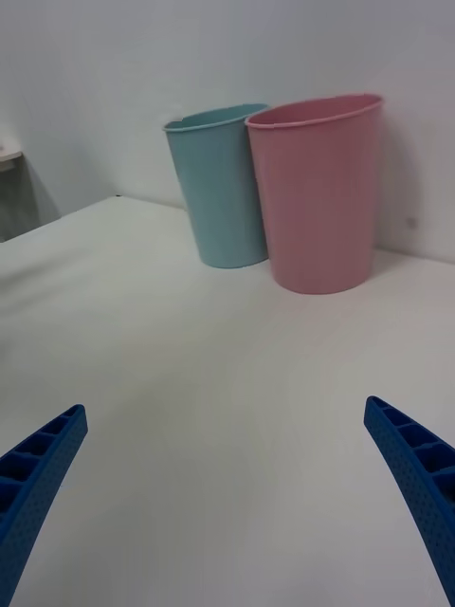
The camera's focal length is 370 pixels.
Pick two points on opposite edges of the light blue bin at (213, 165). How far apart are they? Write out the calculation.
Real size ≈ 26.3 cm
Edge pixels: (213, 110), (250, 264)
Size in pixels = √((250 - 213)² + (264 - 110)²) = 158 px
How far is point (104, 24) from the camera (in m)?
0.77
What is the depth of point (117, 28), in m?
0.75
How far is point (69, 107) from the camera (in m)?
1.06
